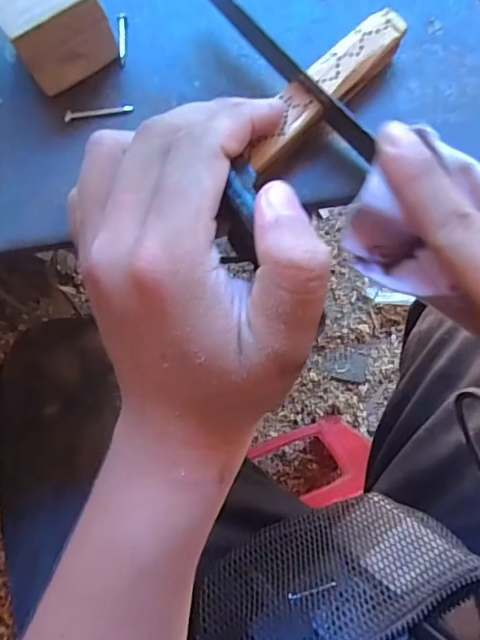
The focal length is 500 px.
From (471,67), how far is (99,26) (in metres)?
0.159

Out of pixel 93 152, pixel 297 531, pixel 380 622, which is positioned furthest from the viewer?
pixel 297 531

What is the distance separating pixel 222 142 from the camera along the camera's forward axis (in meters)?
0.167

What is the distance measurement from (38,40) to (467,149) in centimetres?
18.1

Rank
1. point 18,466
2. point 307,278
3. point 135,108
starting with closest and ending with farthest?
1. point 307,278
2. point 135,108
3. point 18,466

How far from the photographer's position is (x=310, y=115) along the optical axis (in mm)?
197

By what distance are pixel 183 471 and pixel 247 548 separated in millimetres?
176

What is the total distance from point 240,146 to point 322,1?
0.101 metres

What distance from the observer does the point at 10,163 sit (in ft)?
0.734

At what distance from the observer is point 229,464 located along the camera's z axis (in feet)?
0.663

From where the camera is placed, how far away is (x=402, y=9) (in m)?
0.217

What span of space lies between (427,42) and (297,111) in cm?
7.2

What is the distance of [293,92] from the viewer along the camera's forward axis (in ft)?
0.650

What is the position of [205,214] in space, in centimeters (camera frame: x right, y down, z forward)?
(-1.1, -3.3, 15.7)

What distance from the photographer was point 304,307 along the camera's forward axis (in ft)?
0.499

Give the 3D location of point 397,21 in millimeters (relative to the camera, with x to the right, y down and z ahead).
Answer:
(64, -121, 197)

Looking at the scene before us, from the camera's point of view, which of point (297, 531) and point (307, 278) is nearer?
point (307, 278)

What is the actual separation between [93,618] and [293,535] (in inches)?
6.55

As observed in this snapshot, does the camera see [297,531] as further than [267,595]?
Yes

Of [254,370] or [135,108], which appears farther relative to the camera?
[135,108]

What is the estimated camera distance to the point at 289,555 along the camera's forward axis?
333 mm

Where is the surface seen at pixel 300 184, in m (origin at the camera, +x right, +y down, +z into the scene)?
(0.026, -0.057, 0.208)

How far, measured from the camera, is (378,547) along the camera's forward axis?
324mm
